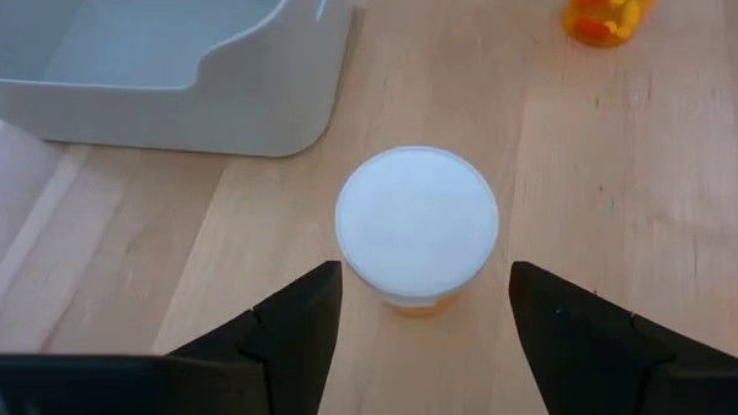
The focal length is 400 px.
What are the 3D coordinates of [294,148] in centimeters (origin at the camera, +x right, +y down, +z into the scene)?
(-3.5, -2.8, 19.0)

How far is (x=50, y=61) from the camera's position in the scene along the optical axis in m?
0.236

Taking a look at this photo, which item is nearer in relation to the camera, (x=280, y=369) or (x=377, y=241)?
(x=280, y=369)

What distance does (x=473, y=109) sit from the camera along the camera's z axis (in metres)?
0.195

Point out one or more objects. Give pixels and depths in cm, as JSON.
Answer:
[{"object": "basket", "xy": [167, 97], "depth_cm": 15.3}]

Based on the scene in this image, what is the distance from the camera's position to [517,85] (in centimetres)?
19.8

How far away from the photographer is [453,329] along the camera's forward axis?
6.16 inches

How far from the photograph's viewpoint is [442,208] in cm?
10.2

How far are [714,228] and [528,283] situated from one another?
12.7 centimetres

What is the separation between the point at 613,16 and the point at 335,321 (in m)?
0.196

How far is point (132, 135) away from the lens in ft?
0.626

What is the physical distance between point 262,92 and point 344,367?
110 millimetres

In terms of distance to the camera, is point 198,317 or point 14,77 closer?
point 198,317

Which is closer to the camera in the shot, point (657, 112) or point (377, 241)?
point (377, 241)

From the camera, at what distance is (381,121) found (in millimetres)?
198

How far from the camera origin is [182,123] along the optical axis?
171mm

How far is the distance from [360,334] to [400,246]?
0.073 m

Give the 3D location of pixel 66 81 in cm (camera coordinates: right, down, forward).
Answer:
(-17.3, -7.2, 22.9)
